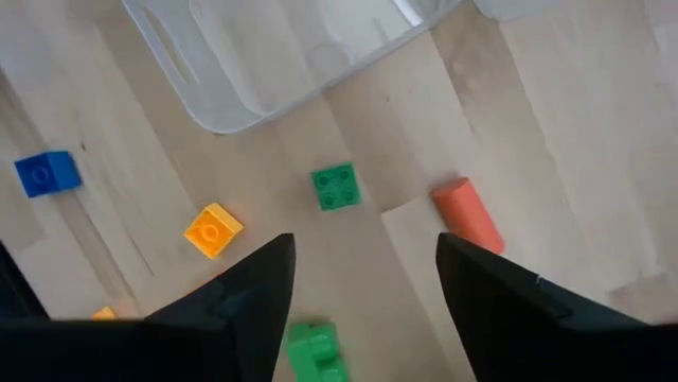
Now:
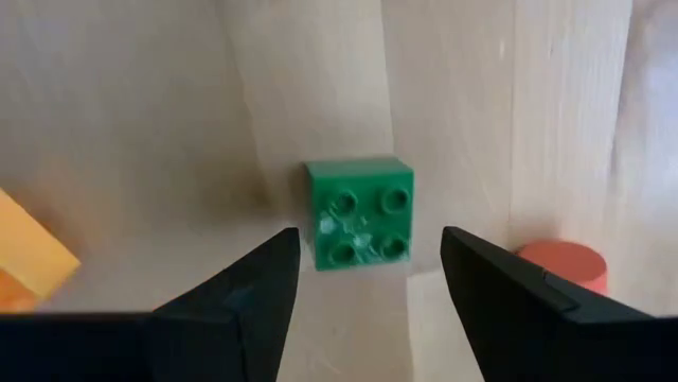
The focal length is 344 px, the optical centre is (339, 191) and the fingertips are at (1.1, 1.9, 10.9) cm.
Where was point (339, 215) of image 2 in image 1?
[323, 185]
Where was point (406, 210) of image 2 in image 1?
[350, 178]
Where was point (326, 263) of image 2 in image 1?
[324, 206]
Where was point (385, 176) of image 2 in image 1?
[339, 167]
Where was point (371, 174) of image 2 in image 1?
[333, 168]
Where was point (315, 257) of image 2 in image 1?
[320, 206]
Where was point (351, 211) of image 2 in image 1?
[327, 182]
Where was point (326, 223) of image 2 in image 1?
[319, 190]
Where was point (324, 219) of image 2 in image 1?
[318, 188]
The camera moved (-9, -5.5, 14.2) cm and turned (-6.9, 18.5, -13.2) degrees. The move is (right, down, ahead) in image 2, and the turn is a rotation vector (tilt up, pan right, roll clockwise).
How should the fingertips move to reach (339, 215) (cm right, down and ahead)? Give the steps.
Match in image 1: (323, 185)
Lens distortion: small
Corrected for the turn = (323, 185) rotated by (6.9, -18.5, 13.2) degrees = (213, 124)
Parallax in x = 213 - 339 = -126 px
Pixels from centre = 213 - 339 = -126 px
Depth = (focal length × move right - pixels from centre × move ahead) / parallax = (344 × (-9) - (-126) × 14.2) / (-126) = (-3096 - (-1789.2)) / (-126) = -1306.8 / (-126) = 10.4 cm
Right of the camera = (x - centre x) × depth / focal length = (339 - 339) × 10.4 / 344 = 0.0 cm
Down from the camera = (y - centre y) × depth / focal length = (215 - 191) × 10.4 / 344 = 0.7 cm
From the fingertips = (right, down, depth) - fingertips = (0.0, 0.7, 10.4) - (1.1, 1.9, 10.9) = (-1.1, -1.2, -0.5) cm
Would closing now pinch that exact spot? maybe
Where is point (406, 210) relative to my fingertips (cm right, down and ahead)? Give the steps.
Match in image 1: (350, 178)
Lens distortion: small
Corrected for the turn = (350, 178) rotated by (6.9, -18.5, 13.2) degrees = (244, 124)
Parallax in x = 244 - 406 = -162 px
Pixels from centre = 244 - 339 = -95 px
Depth = (focal length × move right - pixels from centre × move ahead) / parallax = (344 × (-9) - (-95) × 14.2) / (-162) = (-3096 - (-1349)) / (-162) = -1747 / (-162) = 10.8 cm
Right of the camera = (x - centre x) × depth / focal length = (406 - 339) × 10.8 / 344 = 2.1 cm
Down from the camera = (y - centre y) × depth / focal length = (210 - 191) × 10.8 / 344 = 0.6 cm
From the fingertips = (right, down, depth) - fingertips = (2.1, 0.6, 10.8) - (1.1, 1.9, 10.9) = (1.0, -1.3, -0.1) cm
Would closing now pinch that exact spot? maybe
